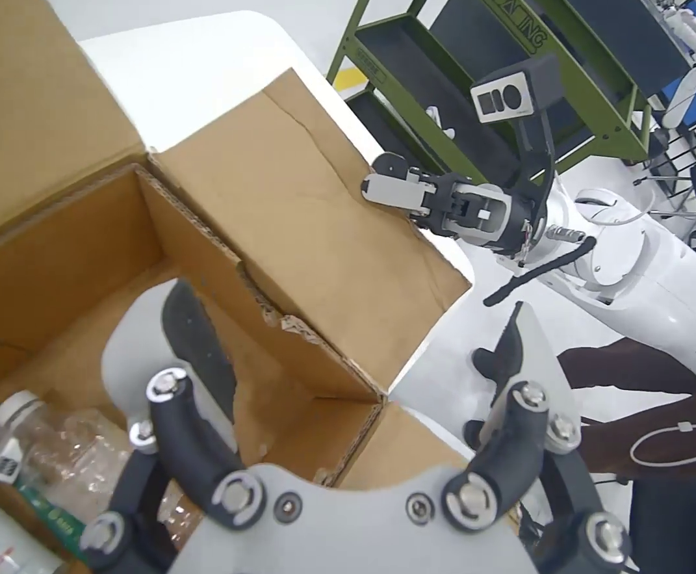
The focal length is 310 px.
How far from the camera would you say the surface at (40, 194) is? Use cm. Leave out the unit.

17.0

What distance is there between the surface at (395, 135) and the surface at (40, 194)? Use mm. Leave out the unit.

1331

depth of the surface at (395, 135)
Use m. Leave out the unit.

1.304

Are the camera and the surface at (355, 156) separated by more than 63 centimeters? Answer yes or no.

no

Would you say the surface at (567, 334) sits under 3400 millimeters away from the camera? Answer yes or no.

yes

